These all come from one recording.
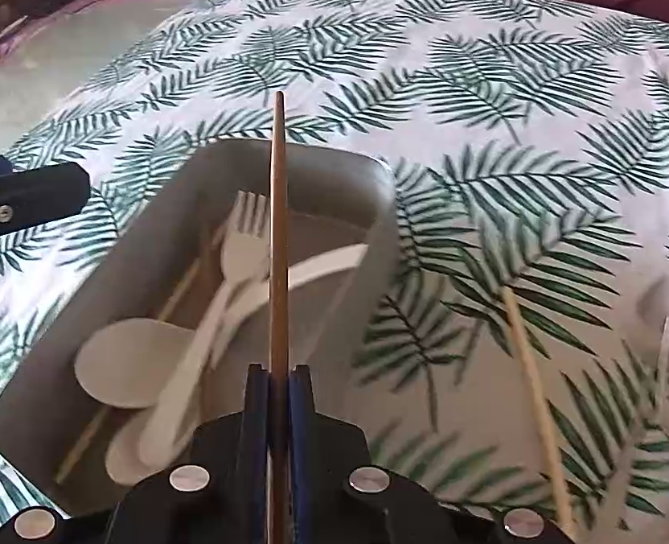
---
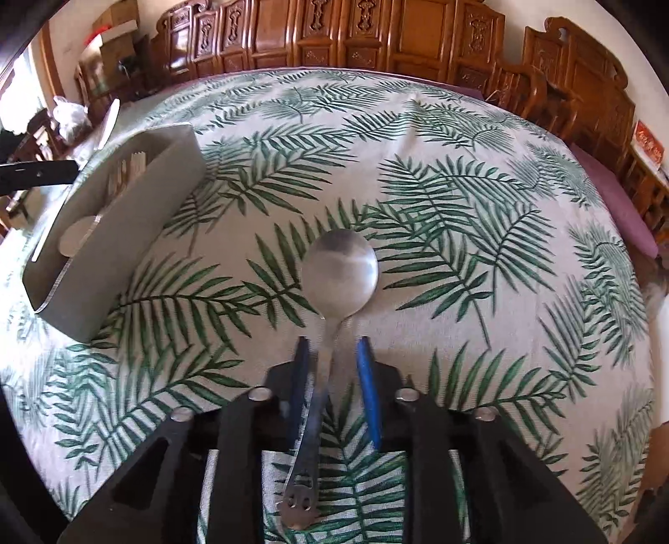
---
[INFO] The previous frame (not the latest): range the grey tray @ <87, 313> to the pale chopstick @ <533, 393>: 21 centimeters
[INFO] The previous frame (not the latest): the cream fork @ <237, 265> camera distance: 25 centimeters
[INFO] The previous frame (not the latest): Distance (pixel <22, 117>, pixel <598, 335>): 62 centimeters
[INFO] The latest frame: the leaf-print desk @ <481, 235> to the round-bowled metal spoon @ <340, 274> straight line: 12 centimeters
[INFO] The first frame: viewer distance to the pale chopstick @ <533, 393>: 21 centimeters
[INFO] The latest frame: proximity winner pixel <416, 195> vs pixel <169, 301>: pixel <169, 301>
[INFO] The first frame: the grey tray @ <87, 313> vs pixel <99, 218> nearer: the grey tray @ <87, 313>
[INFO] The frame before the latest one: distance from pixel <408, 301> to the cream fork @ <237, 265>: 9 centimeters
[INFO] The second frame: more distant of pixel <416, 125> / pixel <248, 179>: pixel <416, 125>
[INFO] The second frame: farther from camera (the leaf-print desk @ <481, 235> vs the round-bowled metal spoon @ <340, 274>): the leaf-print desk
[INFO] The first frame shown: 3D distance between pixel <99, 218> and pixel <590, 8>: 55 centimeters
